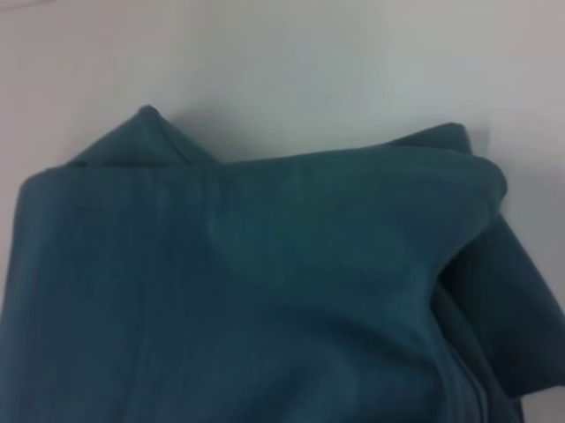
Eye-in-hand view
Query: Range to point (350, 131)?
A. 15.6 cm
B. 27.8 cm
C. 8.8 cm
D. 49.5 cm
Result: B. 27.8 cm
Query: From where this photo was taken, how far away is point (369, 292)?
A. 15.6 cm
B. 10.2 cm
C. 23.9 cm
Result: C. 23.9 cm
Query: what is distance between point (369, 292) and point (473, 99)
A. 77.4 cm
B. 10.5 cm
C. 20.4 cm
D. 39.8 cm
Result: B. 10.5 cm
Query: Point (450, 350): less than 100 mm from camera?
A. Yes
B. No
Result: B. No
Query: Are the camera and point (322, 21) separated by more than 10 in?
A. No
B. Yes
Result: B. Yes
